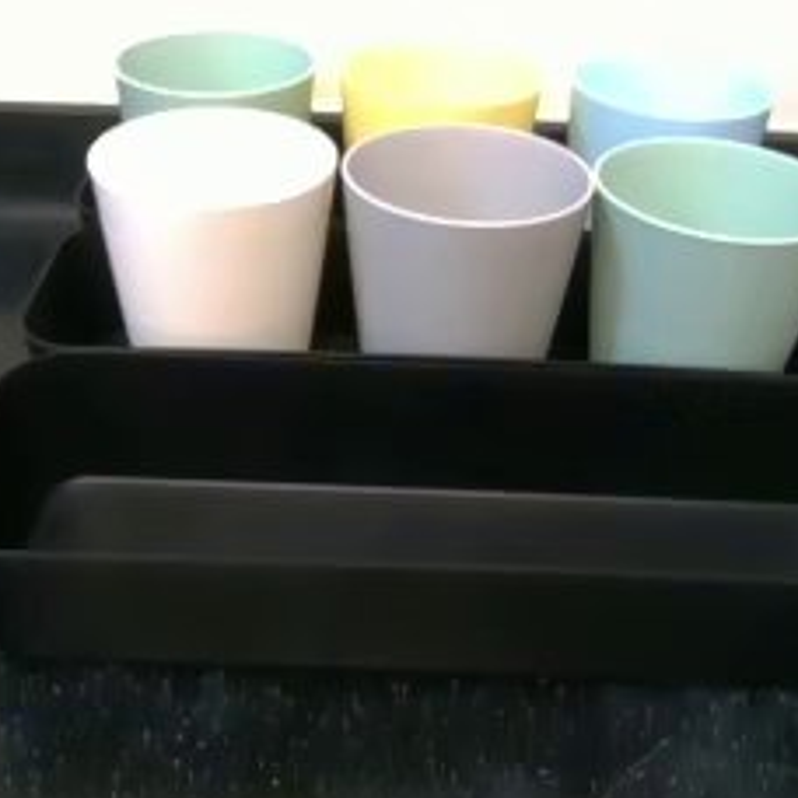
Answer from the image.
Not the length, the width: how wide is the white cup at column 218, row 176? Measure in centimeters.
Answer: 6.7 centimeters.
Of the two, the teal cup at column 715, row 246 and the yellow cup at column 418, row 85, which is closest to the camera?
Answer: The teal cup.
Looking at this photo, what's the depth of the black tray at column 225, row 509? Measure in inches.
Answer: 13.6 inches.
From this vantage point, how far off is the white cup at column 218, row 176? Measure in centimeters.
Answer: 39.0 centimeters.
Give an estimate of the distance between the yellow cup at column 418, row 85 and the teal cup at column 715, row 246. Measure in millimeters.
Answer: 168 millimeters.
